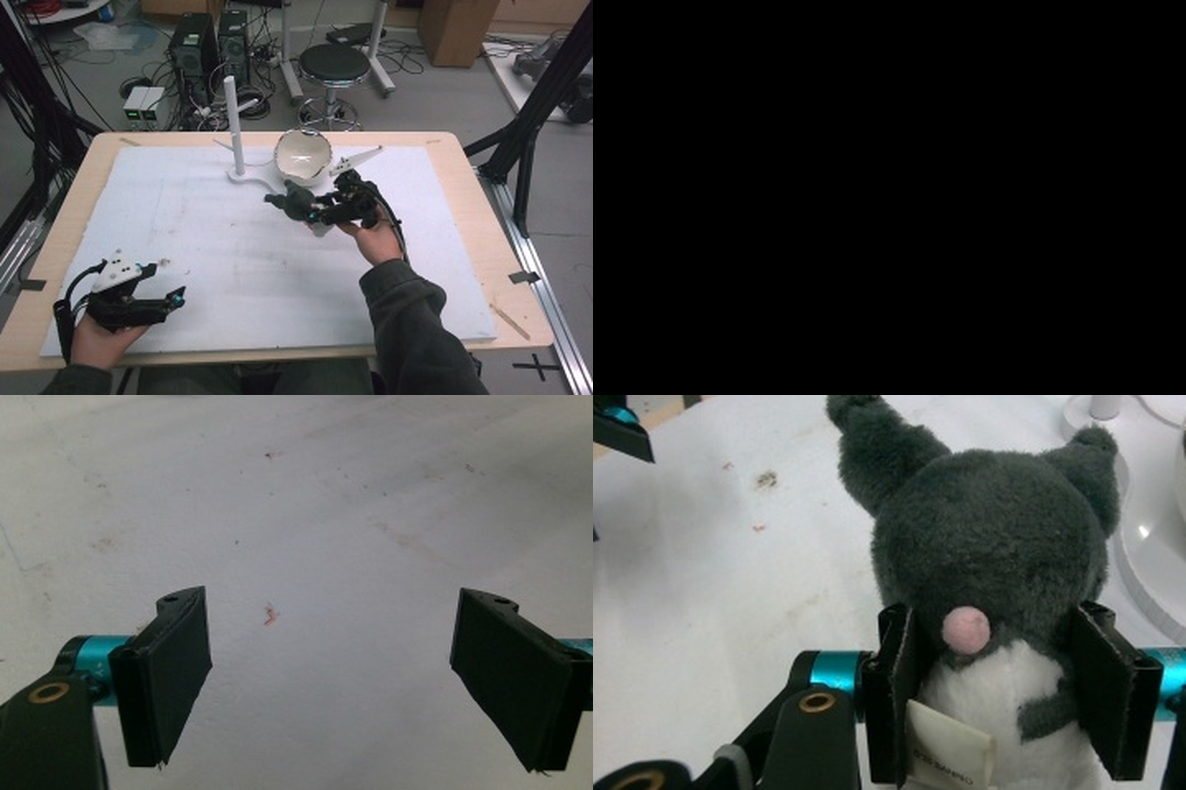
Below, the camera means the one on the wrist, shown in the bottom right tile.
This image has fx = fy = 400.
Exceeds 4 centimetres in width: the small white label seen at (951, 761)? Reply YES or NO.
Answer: NO
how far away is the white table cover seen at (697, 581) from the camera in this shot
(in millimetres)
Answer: about 289 millimetres
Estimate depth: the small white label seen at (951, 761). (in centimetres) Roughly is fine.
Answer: about 8 centimetres
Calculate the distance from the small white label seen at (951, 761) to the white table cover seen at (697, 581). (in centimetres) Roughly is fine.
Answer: about 29 centimetres
